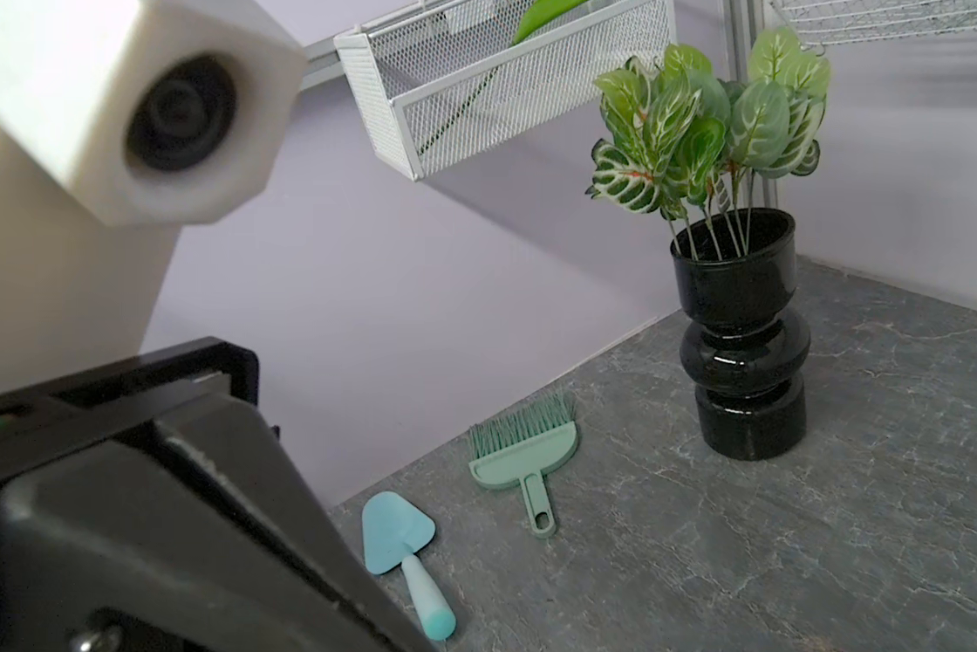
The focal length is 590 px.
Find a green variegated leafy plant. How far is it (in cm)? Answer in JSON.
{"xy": [703, 132], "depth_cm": 38.2}
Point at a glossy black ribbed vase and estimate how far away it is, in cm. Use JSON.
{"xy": [749, 335], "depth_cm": 45.9}
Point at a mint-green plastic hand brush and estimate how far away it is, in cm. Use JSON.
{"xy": [529, 441], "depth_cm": 62.4}
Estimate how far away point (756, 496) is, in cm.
48.4
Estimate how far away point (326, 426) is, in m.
0.654
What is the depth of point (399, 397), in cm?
67.5
